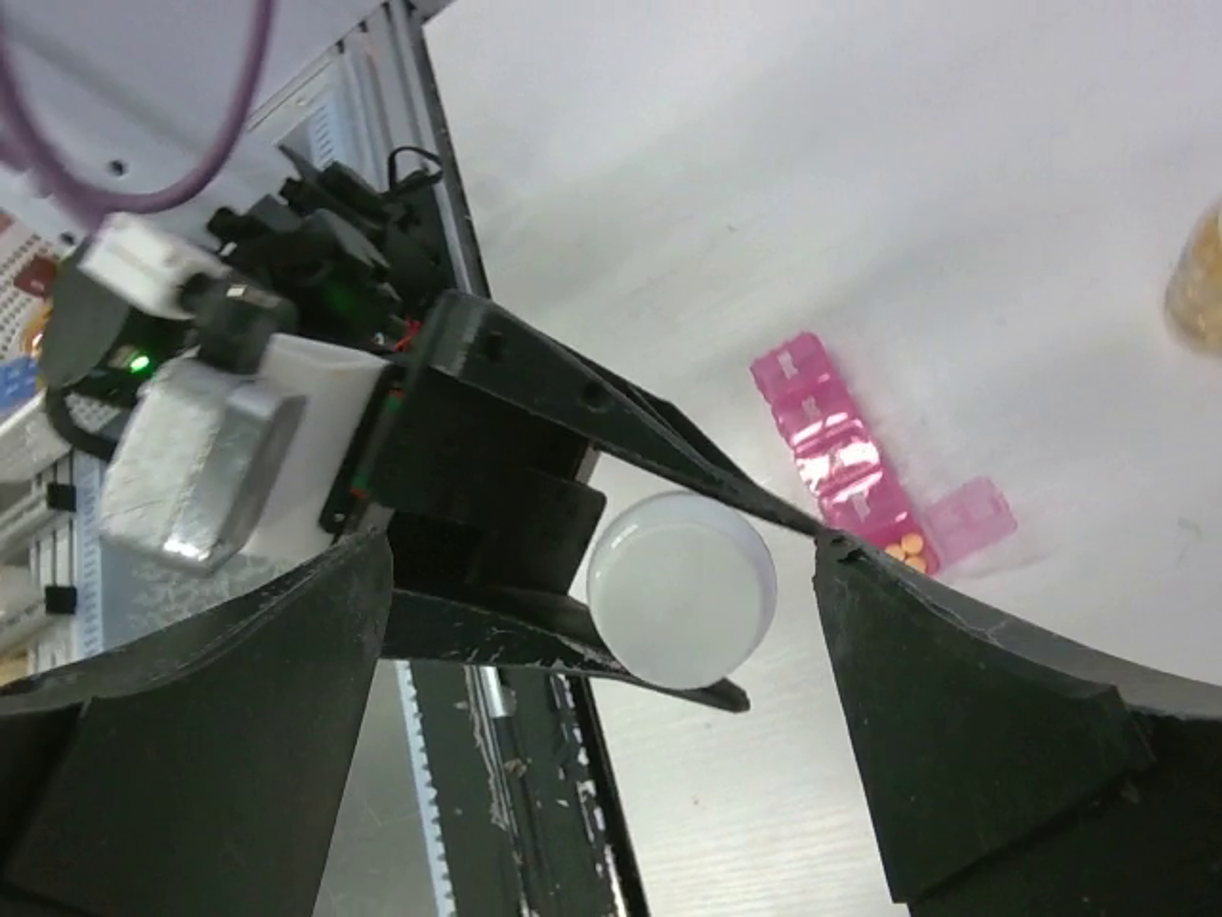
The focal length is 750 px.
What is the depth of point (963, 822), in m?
0.09
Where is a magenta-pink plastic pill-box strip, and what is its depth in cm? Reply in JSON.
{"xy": [854, 486], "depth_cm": 36.8}
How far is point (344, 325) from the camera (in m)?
0.30
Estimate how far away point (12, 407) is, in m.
0.72
